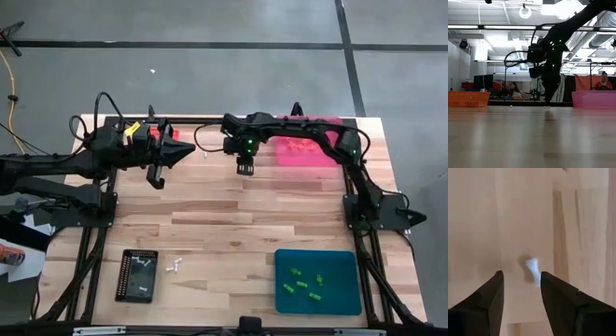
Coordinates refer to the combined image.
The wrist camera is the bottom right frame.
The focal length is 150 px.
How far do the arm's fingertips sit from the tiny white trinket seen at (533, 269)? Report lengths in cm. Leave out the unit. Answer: 2.4
